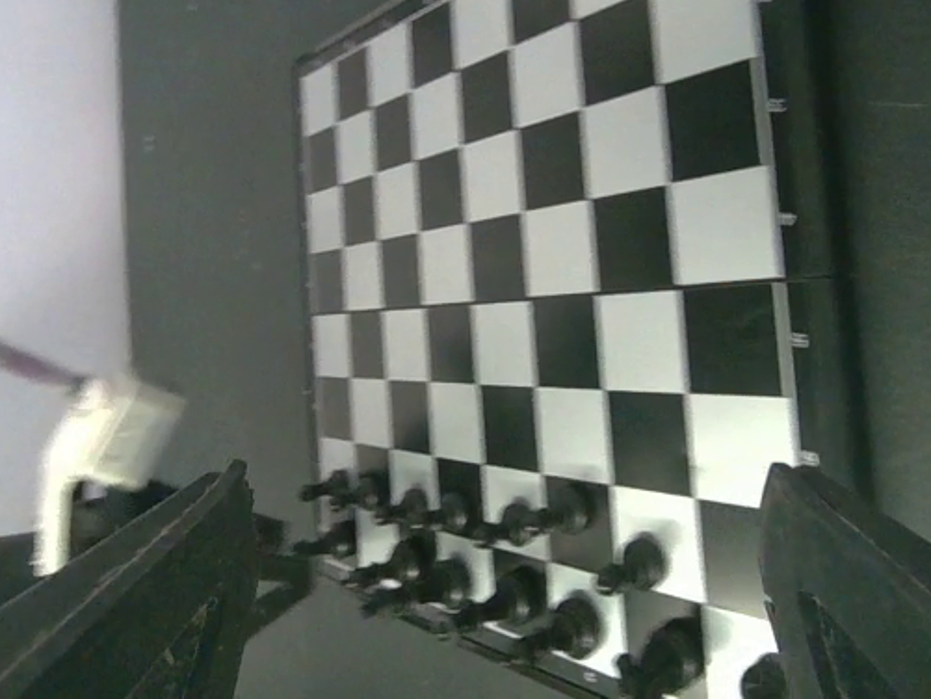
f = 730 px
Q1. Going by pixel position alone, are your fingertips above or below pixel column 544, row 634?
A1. In the picture, the fingertips are above pixel column 544, row 634.

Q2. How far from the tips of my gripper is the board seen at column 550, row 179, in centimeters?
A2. Close to 17.7 centimeters.

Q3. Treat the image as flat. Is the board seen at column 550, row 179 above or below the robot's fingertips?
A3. The board seen at column 550, row 179 appears above the robot's fingertips in the image.

